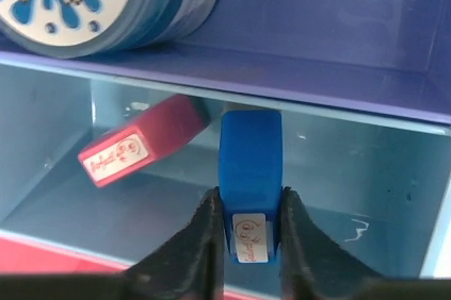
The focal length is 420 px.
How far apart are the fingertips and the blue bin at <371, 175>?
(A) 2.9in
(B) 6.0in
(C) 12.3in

(A)

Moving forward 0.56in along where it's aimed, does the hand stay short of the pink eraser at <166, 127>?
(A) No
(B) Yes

(B)

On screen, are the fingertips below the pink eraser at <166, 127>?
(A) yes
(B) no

(A)

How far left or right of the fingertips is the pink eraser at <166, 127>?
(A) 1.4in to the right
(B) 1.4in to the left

(B)

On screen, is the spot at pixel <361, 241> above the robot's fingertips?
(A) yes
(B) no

(B)

